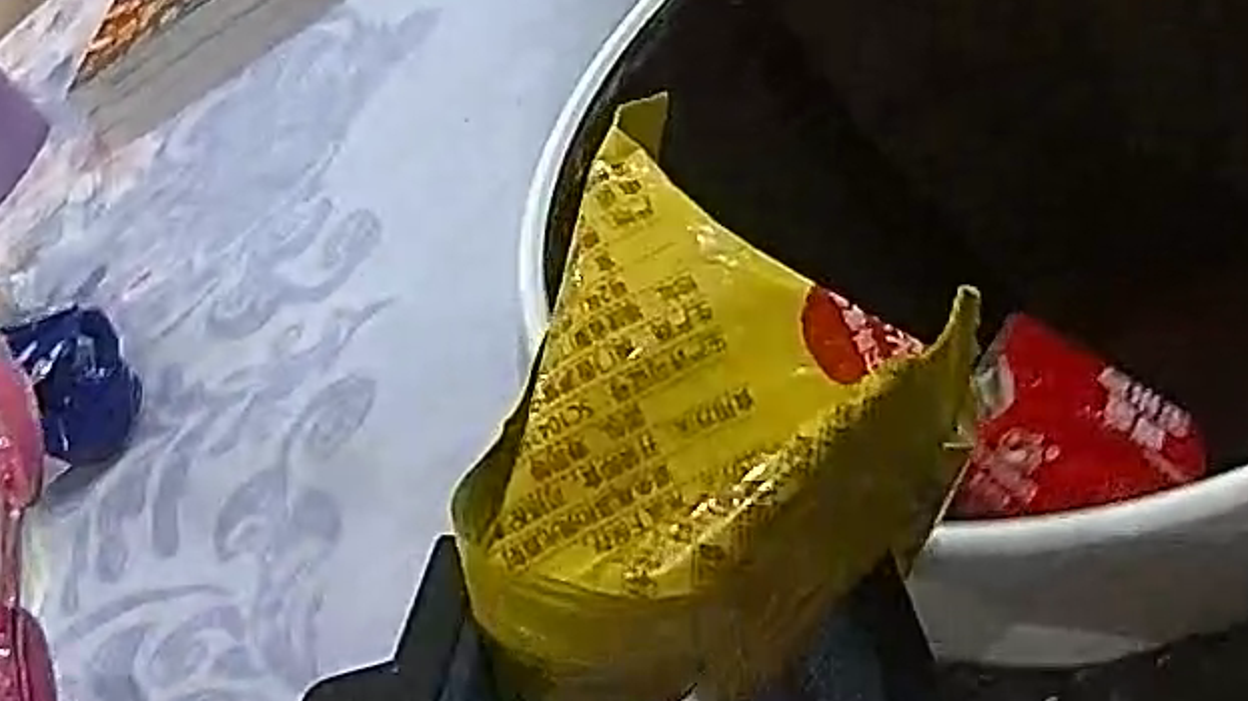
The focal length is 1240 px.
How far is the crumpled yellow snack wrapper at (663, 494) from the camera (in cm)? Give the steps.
Actual size ~ 3.2 cm
Edge pixels: (505, 429), (857, 574)
Size in the image = sqrt((857 - 505)**2 + (574 - 429)**2) = 381 px
Depth = focal length * actual size / size in the image = 1240 * 3.2 / 381 = 10.4 cm
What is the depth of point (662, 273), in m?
0.108
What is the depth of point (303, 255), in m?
0.314
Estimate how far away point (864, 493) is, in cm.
9.5
